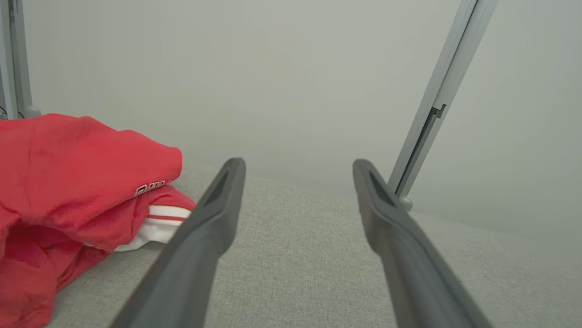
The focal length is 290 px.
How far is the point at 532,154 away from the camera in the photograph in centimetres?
65.2

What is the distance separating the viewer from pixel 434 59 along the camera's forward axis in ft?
1.948

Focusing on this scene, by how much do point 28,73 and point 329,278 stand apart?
0.894m

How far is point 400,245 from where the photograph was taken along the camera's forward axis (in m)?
0.070

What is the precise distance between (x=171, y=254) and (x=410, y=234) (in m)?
0.059

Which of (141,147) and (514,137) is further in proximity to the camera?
(514,137)

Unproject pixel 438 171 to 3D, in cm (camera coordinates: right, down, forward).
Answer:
(37.8, 2.0, 70.8)

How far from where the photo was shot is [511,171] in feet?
2.227

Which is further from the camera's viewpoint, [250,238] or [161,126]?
[161,126]

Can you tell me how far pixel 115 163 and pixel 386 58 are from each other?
0.550m

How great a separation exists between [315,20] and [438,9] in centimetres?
25.6

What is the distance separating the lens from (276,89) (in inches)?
26.14

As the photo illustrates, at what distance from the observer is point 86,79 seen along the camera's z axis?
2.328 feet

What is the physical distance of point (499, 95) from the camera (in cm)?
60.6

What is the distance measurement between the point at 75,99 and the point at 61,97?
4.0cm

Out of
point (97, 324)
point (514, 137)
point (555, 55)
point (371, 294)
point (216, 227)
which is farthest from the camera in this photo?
point (514, 137)

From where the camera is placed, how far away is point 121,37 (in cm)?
65.5

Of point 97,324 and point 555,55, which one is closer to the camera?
point 97,324

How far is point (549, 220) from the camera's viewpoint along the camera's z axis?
72.5cm

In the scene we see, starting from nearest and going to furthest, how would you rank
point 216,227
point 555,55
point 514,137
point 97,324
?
point 216,227 < point 97,324 < point 555,55 < point 514,137

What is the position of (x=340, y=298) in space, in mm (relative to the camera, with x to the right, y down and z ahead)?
(48, 127, 274)

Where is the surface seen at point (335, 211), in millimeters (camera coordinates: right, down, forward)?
(65, 69, 412)

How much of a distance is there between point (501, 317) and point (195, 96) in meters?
0.688
